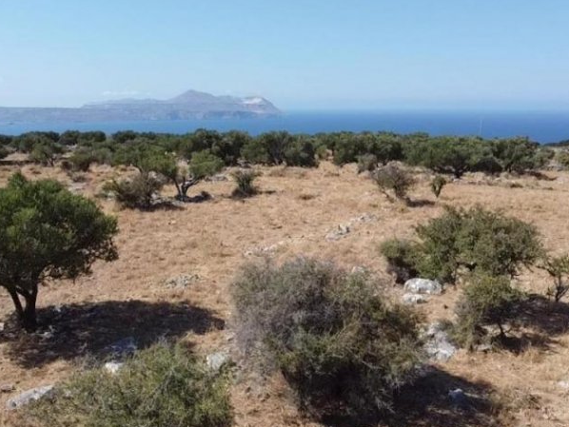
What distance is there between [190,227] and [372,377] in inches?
649

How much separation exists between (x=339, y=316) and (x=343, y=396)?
1.39 m

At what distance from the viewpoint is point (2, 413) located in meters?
8.85

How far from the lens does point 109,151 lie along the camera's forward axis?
48946mm

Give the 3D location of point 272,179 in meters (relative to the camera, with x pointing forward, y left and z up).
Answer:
(37.72, 0.88, 2.47)

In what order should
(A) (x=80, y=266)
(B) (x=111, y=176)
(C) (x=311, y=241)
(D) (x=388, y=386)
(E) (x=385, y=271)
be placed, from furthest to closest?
(B) (x=111, y=176) → (C) (x=311, y=241) → (E) (x=385, y=271) → (A) (x=80, y=266) → (D) (x=388, y=386)

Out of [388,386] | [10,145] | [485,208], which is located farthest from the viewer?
[10,145]

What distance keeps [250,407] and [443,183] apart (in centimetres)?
2194

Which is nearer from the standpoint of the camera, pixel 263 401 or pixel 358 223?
pixel 263 401

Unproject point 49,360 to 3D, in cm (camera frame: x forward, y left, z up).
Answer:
(1116, 521, -327)

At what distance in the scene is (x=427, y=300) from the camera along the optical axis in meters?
14.3

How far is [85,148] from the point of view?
53080 millimetres

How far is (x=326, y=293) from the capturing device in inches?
357

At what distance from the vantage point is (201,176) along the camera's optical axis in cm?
3162

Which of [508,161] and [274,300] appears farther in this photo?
[508,161]

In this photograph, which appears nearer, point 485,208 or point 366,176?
point 485,208

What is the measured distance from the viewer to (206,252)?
19.7 m

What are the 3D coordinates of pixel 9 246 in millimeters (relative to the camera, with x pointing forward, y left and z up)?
(11369, 6163, -746)

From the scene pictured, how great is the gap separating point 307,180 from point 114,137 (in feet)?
135

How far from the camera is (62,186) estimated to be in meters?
14.9

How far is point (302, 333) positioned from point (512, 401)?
403 cm

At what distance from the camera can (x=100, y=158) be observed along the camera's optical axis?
152ft

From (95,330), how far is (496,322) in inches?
379
